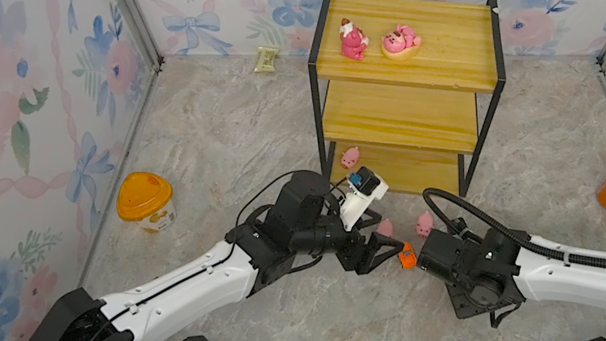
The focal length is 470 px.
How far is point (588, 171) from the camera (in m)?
1.021
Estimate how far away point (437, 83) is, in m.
0.718
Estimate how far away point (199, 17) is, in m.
1.167
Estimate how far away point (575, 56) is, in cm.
125.0
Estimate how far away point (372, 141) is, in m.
0.859
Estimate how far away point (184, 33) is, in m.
1.203
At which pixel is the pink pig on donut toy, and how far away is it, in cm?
(399, 44), 72.8 cm
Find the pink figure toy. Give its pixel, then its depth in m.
(354, 42), 0.717 m
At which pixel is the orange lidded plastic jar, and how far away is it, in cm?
(145, 198), 85.3 cm
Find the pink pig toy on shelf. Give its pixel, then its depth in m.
(349, 157), 1.002 m
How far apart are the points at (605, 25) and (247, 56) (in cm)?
90.8
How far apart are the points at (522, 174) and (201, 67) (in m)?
0.818
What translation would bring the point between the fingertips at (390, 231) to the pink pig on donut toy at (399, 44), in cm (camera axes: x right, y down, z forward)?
0.9, -30.3, -5.9
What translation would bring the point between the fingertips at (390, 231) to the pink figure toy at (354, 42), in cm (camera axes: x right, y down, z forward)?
-6.0, -30.4, -6.9
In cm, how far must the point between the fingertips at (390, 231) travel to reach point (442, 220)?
8.8
